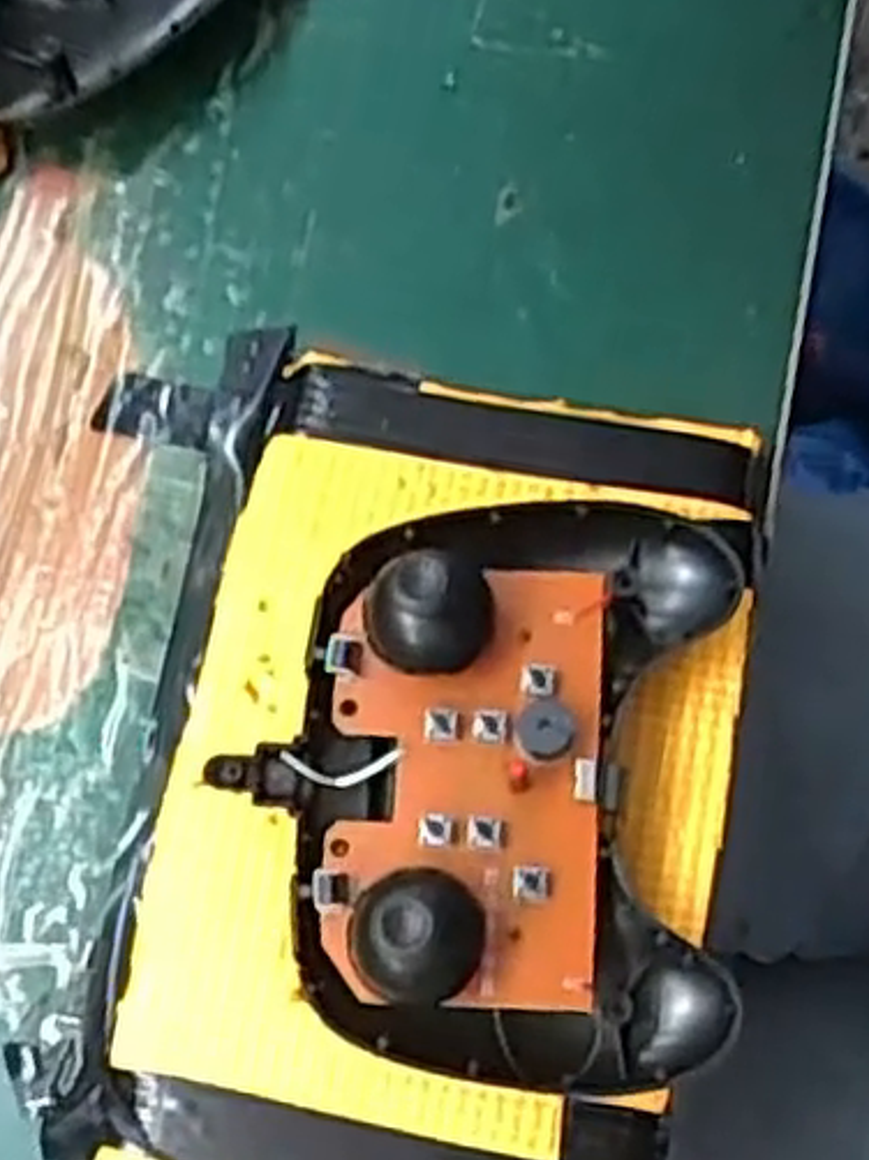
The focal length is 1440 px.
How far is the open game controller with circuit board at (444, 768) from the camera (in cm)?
29.4
